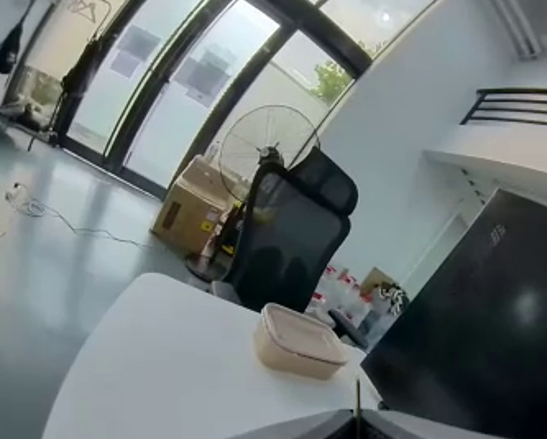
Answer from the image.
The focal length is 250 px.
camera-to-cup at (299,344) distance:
35.4 cm.
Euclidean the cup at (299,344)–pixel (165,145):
297.1 cm.
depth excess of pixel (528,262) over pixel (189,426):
4.4 cm.
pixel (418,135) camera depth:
270.9 cm.
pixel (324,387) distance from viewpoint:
34.2 cm.
